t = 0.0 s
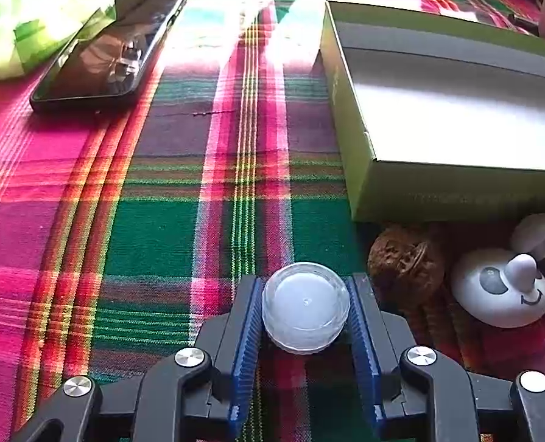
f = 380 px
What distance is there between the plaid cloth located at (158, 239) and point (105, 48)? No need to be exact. Straight line: 17 cm.
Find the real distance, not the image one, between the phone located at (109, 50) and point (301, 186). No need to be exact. It's about 18 cm.
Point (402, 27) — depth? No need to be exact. It's roughly 21 cm from the lens.
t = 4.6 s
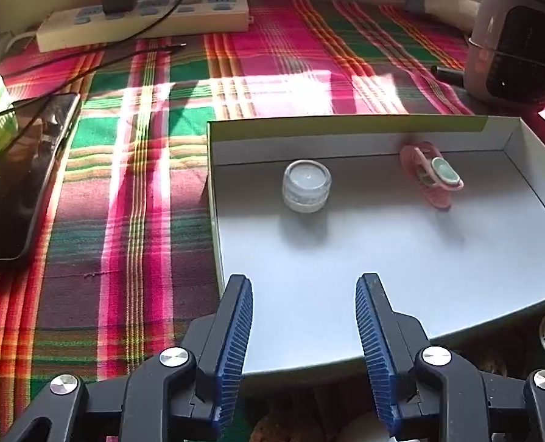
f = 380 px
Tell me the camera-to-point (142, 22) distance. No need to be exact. Depth: 35 cm.
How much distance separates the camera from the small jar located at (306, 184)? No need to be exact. Close to 21 cm.
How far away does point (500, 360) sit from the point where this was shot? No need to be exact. Its depth is about 14 cm.
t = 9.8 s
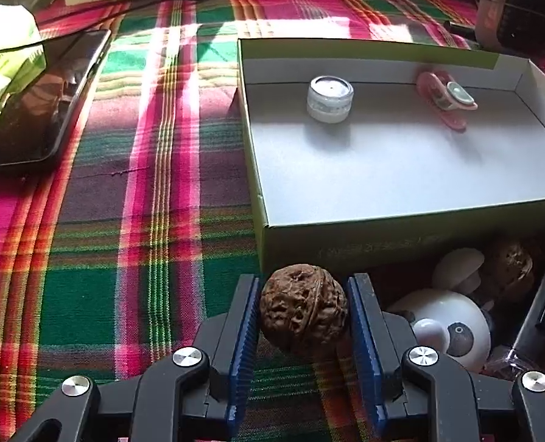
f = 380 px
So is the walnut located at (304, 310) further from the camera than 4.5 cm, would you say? yes
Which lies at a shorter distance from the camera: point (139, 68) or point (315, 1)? Point (139, 68) is in front.
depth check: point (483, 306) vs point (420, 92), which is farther Point (420, 92) is the more distant one.
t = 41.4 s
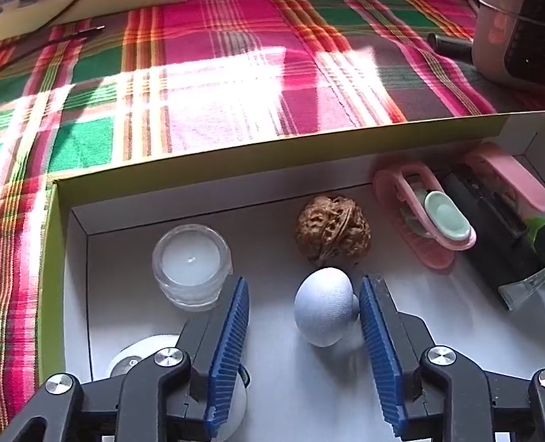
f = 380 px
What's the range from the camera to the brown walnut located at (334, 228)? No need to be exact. Estimated at 13 cm.
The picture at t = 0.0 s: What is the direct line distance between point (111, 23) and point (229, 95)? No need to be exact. About 16 cm apart.
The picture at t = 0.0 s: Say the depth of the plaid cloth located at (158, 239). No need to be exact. I'd say 15 cm.
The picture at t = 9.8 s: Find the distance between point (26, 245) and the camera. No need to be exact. Roughly 16 cm.
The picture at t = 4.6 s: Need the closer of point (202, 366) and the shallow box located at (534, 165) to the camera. It's point (202, 366).
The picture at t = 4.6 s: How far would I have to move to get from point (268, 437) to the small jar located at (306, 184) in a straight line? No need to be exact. ~13 cm
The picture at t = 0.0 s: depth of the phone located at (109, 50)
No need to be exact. Maybe 23 cm.
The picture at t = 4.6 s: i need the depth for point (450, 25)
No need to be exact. Approximately 46 cm.
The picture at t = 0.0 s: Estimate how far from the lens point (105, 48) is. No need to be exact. That's 23 cm.
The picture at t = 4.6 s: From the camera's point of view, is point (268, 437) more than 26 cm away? no
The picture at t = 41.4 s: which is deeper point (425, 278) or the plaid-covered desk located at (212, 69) The farther one is the plaid-covered desk located at (212, 69).
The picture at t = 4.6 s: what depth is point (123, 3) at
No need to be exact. Somewhere near 35 cm.
